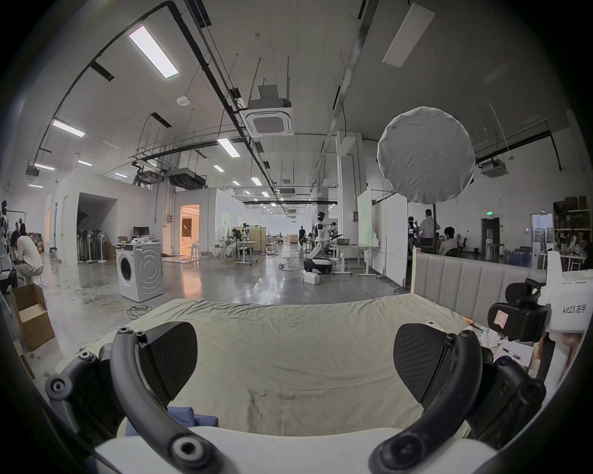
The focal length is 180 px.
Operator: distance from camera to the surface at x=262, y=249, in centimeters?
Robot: 749.3 centimeters.
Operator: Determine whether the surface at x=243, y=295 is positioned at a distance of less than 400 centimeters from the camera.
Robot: Yes.
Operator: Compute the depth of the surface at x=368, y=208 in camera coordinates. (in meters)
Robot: 4.147 meters.
